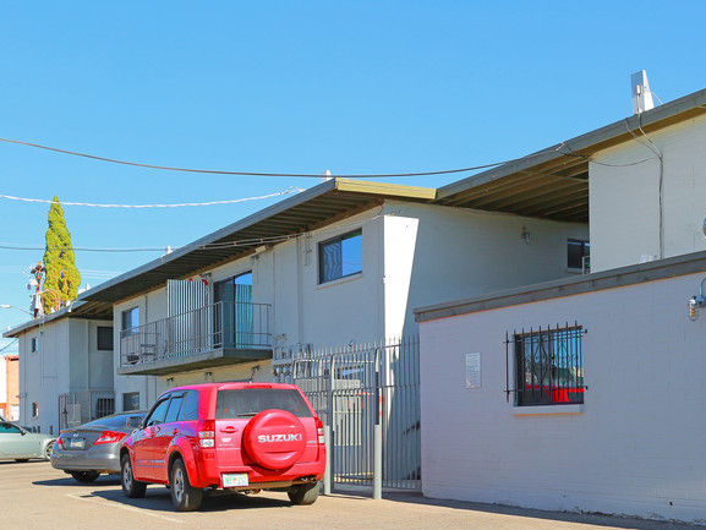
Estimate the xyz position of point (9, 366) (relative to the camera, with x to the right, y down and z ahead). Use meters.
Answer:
(-27.04, 7.99, 77.25)

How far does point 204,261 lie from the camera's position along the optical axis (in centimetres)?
2649

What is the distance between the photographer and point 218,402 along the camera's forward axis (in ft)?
39.9

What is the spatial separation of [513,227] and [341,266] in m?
3.81

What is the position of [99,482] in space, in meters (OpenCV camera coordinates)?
(-4.82, 4.15, 18.67)

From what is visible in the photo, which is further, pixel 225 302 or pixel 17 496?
pixel 225 302

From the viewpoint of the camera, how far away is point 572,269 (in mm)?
21754

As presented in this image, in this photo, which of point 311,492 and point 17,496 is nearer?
point 311,492

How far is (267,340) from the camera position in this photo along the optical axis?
2341cm

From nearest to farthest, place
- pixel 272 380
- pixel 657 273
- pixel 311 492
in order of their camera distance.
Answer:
pixel 657 273, pixel 311 492, pixel 272 380

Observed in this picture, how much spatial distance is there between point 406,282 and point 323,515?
8322 mm

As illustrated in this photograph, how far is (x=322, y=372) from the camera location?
52.9 feet

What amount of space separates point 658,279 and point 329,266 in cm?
1115

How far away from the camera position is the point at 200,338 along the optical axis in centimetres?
2466

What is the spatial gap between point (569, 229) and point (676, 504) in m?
11.9

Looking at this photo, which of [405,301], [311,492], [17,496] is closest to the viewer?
[311,492]

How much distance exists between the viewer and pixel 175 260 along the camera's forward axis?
26.1 metres

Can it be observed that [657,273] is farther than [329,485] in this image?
No

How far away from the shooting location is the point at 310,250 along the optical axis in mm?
21768

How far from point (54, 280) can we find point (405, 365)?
164ft

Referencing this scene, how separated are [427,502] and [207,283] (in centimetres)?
1480

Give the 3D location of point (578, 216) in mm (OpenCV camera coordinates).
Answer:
(4920, -1069, 21269)

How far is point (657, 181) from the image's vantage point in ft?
48.7
